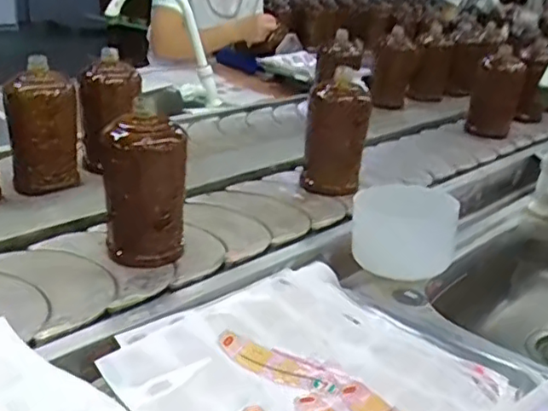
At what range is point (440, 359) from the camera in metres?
0.603

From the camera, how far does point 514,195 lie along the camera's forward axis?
121.6 centimetres

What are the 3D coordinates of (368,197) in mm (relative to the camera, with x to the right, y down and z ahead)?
(112, -10, 749)

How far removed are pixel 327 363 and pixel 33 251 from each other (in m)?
0.358

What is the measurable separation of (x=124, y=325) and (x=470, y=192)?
2.277 feet

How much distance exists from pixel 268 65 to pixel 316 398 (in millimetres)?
1354

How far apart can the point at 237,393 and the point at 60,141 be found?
0.465 metres

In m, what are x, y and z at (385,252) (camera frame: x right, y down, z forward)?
(0.137, 0.058, 0.779)

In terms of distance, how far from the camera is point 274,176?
1015mm

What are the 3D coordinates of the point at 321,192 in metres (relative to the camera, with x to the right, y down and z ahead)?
(0.075, -0.021, 0.988)

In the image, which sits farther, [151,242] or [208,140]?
[208,140]

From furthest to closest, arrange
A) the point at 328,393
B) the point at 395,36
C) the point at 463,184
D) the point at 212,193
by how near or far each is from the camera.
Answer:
the point at 395,36 → the point at 463,184 → the point at 212,193 → the point at 328,393

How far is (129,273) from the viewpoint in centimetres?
67.7

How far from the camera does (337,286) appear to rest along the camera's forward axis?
28.18 inches

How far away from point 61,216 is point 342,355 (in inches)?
15.61

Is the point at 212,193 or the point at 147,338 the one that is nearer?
the point at 147,338

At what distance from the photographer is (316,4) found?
2604mm

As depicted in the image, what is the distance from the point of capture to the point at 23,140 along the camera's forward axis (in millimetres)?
823

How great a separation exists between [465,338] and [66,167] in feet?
1.846

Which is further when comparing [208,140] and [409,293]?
[208,140]

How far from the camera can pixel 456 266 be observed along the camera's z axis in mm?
1046

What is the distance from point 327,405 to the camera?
0.533 meters

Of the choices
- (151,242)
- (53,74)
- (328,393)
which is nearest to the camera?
(328,393)
